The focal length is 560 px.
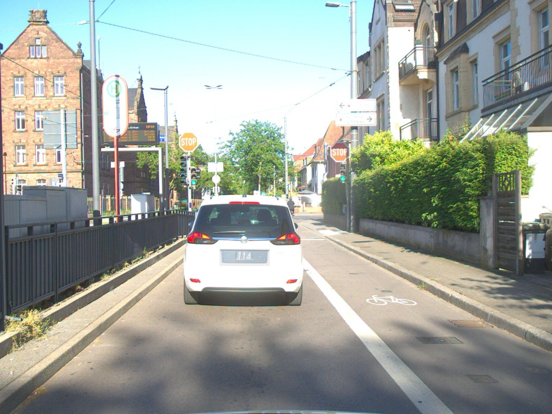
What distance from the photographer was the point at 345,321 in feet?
24.7

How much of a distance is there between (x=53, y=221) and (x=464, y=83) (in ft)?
72.1

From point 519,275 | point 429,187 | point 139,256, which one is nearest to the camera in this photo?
point 519,275

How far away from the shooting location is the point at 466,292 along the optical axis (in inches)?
358

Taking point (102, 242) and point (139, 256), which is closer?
point (102, 242)

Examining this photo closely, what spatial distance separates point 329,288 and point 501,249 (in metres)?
3.70

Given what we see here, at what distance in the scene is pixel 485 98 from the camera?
23491 mm

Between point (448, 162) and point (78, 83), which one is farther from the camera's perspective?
point (78, 83)

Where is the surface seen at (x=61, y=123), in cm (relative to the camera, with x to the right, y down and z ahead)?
(-1378, -512, 3549)

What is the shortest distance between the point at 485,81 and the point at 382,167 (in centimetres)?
750

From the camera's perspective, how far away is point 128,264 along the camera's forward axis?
35.6 feet

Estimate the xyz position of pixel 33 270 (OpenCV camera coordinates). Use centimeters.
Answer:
(-266, 67, 605)

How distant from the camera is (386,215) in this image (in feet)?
65.2

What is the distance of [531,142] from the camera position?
37.4 ft

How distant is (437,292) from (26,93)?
212ft

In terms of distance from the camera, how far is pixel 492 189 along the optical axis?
11464 millimetres

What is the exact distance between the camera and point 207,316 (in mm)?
7499

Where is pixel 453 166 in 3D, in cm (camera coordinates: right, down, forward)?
(408, -89, 1290)

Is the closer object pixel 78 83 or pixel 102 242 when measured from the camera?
pixel 102 242

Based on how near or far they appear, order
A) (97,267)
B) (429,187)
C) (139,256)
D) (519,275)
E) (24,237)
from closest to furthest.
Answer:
1. (24,237)
2. (97,267)
3. (519,275)
4. (139,256)
5. (429,187)

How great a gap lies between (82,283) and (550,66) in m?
15.8

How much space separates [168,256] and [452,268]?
698 cm

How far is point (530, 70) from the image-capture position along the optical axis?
18879 mm
